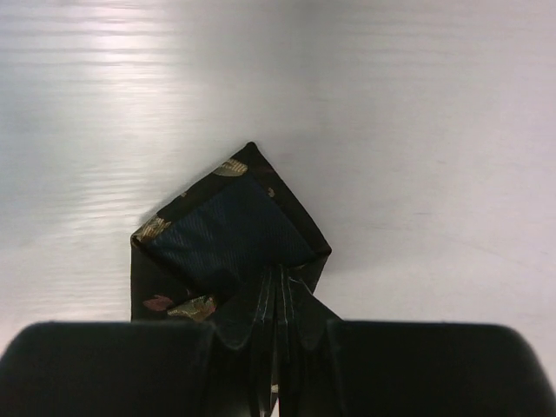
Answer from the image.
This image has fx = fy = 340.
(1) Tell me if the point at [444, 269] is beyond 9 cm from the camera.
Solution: Yes.
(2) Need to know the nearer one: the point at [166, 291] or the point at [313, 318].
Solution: The point at [313, 318].
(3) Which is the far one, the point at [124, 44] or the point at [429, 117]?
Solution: The point at [429, 117].
